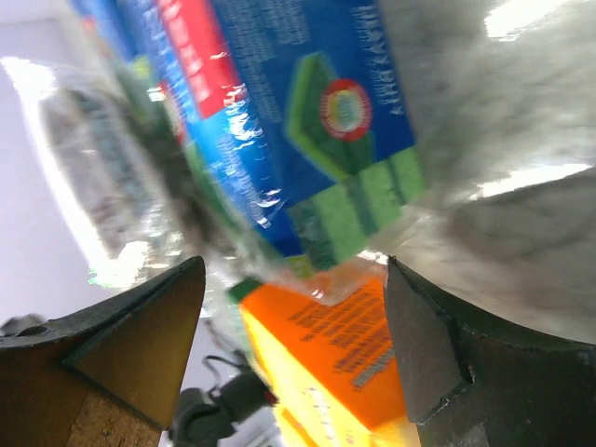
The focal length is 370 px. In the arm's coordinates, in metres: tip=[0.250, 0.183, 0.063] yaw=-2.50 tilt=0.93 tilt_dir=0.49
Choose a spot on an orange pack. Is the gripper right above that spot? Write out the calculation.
Orange pack: at (326, 358)
Going straight down, the gripper lands at: (383, 214)
Gap right in the image ≈ 0.027 m (measured parallel to the ground, though from here the point appears left of the landing spot)
Gap up in the image ≈ -0.032 m
Image right, in the arm's axes = (cos(yaw), sin(yaw)) = (cos(-2.50), sin(-2.50)) = (-0.801, -0.598)
Image up, in the arm's axes = (-sin(yaw), cos(yaw)) = (0.598, -0.801)
Move = gap right * image right + gap up * image up = 0.027 * (-0.801, -0.598) + (-0.032) * (0.598, -0.801) = (-0.041, 0.009) m
Goal = tip + move = (0.250, 0.183) + (-0.041, 0.009) = (0.209, 0.192) m
Length of the move = sqrt((-0.041)^2 + 0.009^2) = 0.042 m
Lined up (within 0.02 m)? 0.042 >= 0.02, so no
